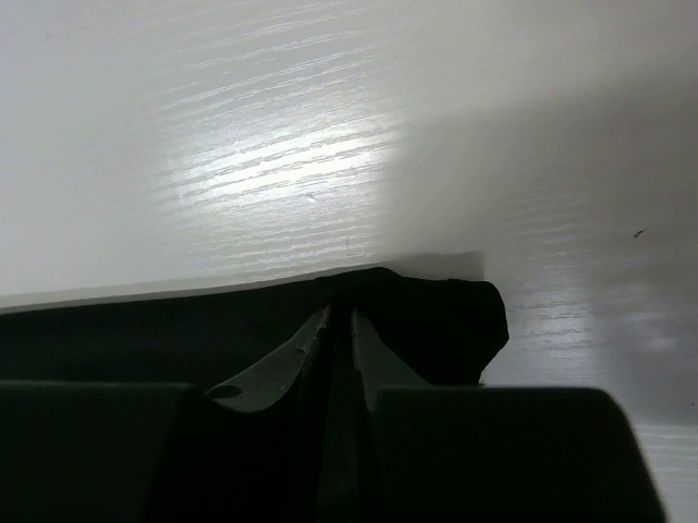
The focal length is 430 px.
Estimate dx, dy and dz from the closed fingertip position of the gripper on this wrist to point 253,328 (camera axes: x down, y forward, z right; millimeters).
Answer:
(7, 8, -33)

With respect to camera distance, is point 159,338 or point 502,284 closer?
point 502,284

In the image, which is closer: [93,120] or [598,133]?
[598,133]

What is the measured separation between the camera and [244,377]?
83 mm

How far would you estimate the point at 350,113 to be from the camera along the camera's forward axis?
131 mm

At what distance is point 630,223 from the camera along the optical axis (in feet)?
0.406

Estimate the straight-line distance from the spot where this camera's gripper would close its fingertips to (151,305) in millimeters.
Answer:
78

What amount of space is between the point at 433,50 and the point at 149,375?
16.0cm

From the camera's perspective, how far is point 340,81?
0.128m

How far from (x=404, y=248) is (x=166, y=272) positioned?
95mm

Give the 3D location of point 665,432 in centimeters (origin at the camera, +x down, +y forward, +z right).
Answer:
(5.9, 14.4, 10.5)

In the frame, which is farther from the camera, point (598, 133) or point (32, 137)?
point (32, 137)

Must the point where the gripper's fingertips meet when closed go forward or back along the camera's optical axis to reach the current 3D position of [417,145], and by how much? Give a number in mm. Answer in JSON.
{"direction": "back", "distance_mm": 20}

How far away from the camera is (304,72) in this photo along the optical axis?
0.129 meters

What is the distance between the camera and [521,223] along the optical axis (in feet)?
0.428

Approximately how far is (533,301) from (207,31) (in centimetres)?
13.4

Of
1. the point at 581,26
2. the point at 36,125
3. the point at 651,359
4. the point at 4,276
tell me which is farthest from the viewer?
the point at 4,276

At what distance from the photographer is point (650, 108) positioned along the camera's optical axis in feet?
0.369

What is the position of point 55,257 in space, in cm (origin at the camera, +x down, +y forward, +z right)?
(0.0, 17.8, -12.8)

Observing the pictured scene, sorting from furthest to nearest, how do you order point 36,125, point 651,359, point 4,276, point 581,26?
point 4,276 > point 36,125 > point 651,359 > point 581,26

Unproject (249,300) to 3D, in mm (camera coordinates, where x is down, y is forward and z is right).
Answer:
(15, 157, -40)

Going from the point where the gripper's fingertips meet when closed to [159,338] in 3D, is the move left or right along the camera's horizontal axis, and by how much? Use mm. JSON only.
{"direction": "left", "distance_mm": 72}

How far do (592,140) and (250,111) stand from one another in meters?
0.103

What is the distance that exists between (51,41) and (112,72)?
24 mm

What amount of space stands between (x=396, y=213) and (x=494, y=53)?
5.3cm

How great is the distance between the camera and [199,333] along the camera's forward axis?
16.3 cm

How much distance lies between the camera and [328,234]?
0.146 meters
